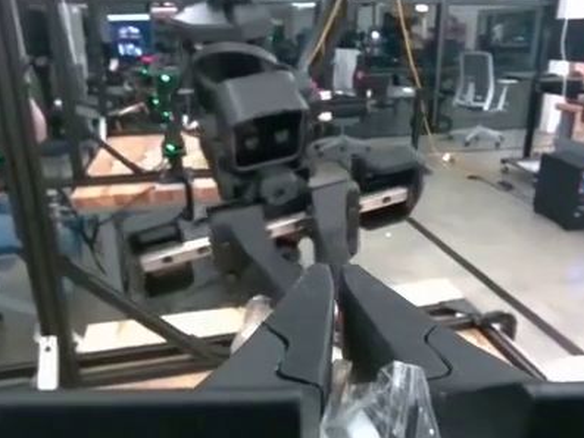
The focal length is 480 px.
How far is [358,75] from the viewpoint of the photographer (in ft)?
15.127

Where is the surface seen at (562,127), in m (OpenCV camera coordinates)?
(2.174, -0.738, 3.789)

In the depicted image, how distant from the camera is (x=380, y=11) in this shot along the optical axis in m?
4.830

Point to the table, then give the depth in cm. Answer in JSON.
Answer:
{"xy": [131, 156], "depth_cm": 210.9}

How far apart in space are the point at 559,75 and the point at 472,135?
4.137 feet

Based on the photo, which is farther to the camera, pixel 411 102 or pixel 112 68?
pixel 411 102

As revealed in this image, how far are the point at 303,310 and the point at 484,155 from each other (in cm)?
531.1

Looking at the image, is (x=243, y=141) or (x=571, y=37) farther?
(x=571, y=37)

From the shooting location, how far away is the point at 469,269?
9.469ft

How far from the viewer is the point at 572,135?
148.51 inches

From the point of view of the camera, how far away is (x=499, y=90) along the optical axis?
4982mm

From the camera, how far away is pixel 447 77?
5.163 metres

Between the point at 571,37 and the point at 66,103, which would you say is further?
the point at 571,37

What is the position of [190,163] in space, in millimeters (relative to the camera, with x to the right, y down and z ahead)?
(-400, -219, 1897)

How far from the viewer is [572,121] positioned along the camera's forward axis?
12.374ft

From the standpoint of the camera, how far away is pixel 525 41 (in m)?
4.815

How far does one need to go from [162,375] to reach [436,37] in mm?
4909

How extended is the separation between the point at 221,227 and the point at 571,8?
5.246 metres
